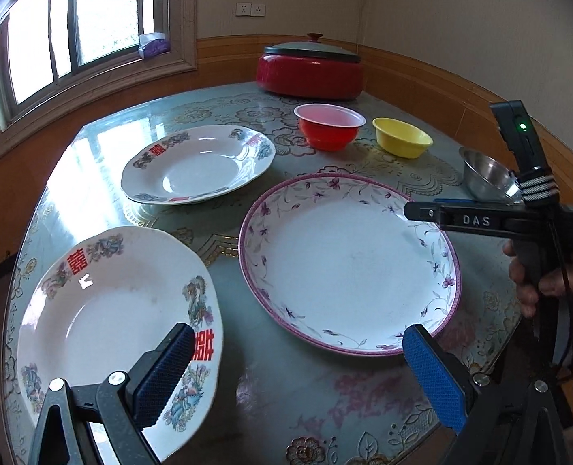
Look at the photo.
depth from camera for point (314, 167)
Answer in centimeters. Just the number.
35.1
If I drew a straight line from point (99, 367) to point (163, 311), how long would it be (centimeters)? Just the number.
7.8
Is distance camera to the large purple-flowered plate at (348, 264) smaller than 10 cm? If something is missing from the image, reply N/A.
Nope.
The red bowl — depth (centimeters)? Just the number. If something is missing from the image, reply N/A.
33.7
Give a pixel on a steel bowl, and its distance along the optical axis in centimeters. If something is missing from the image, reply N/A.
(488, 173), 35.7 cm
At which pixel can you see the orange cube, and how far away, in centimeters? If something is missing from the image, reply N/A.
N/A
